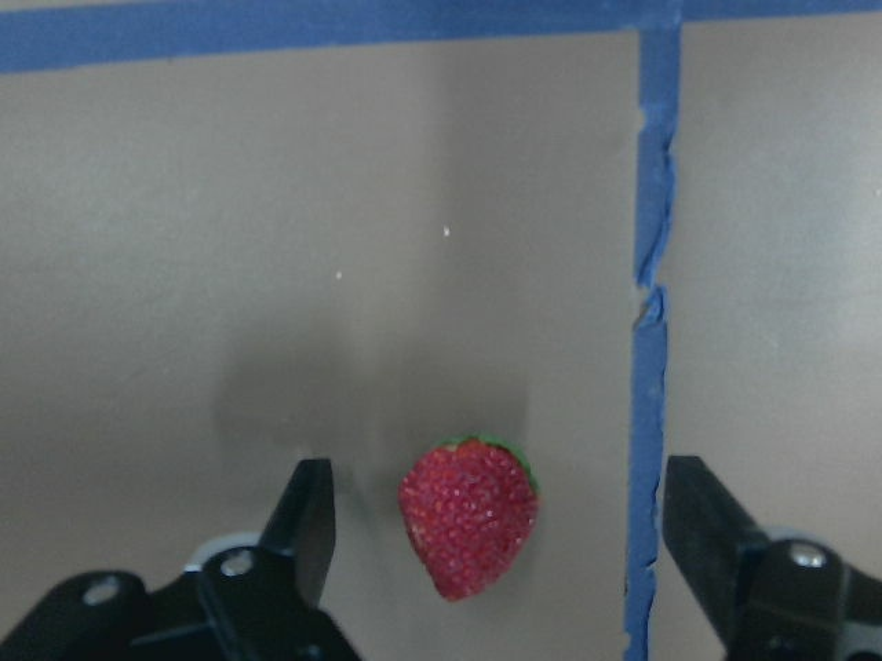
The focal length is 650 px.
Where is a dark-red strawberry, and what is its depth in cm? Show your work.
Pixel: (470, 496)
Edges: (437, 448), (506, 569)
Size in pixels = √((506 - 437)² + (569 - 448)²) = 139 px
Real size ≈ 3.1 cm
Depth = focal length · real size / size in pixels = 650 · 3.1 / 139 = 14.5 cm
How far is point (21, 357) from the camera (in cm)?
13.1
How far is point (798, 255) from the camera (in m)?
0.164
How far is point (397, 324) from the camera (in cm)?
14.6
